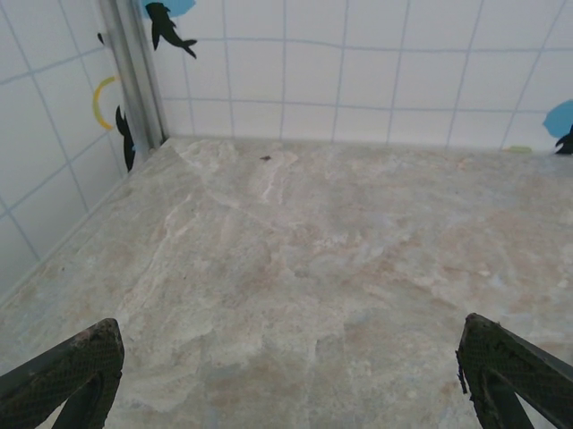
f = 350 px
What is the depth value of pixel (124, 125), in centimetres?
47.7 cm

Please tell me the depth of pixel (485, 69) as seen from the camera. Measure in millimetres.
413 mm

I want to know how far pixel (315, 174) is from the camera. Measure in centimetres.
39.3 cm

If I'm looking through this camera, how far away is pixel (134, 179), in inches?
15.7 in

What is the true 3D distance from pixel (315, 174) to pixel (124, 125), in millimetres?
279 mm

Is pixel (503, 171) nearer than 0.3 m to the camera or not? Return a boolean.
false

